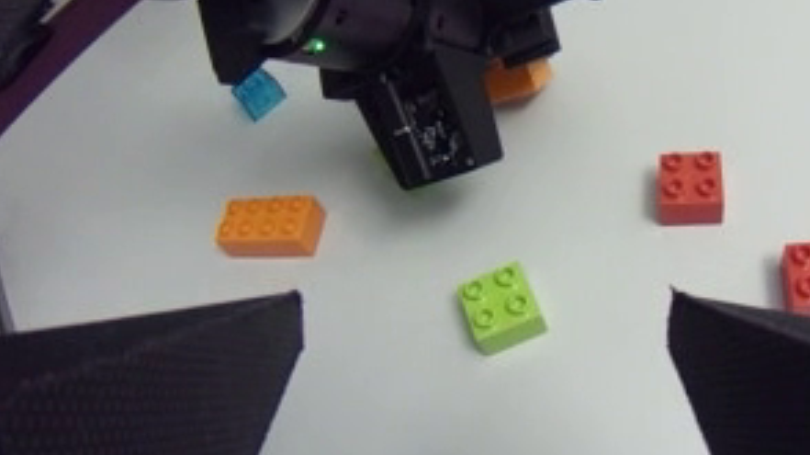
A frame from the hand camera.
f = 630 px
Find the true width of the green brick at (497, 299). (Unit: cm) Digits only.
3.1
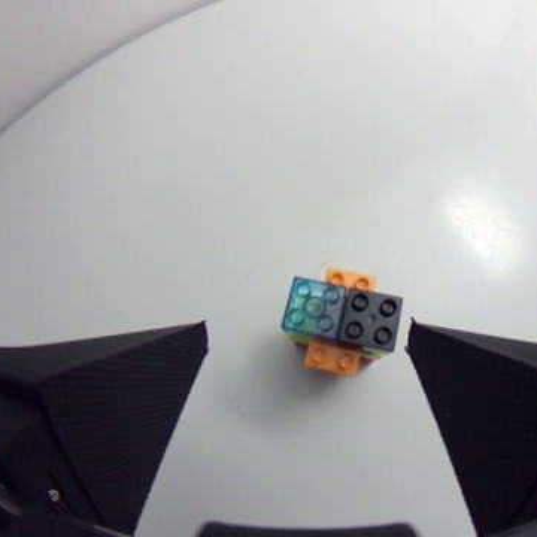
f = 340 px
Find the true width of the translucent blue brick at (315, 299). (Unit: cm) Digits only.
3.0
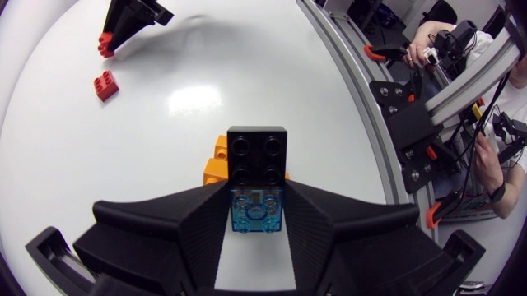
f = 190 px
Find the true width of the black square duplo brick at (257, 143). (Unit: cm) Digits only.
3.2
